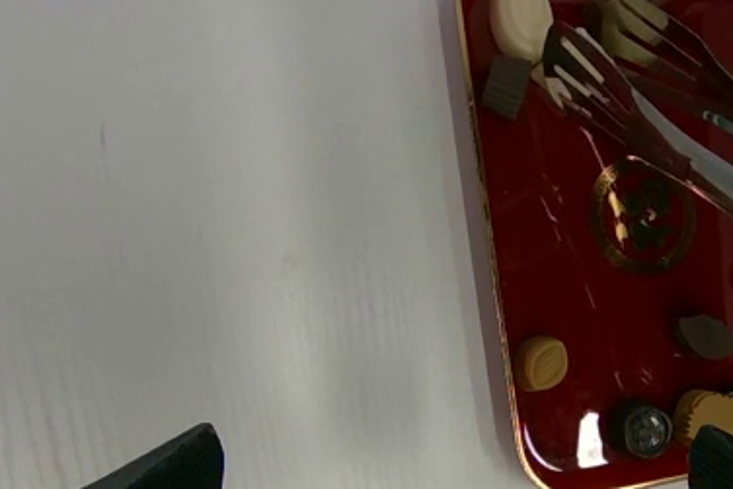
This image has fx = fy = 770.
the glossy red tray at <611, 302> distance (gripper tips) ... 0.208 m
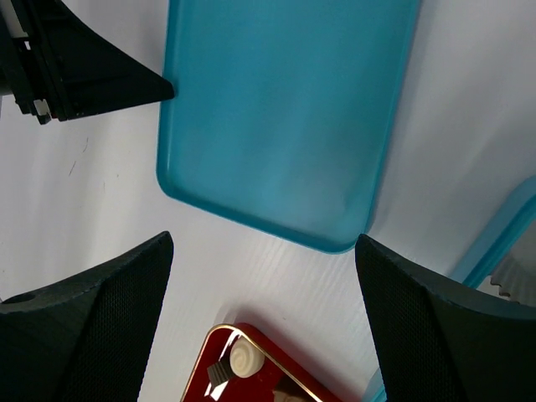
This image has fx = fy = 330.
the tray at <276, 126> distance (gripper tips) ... 0.100 m
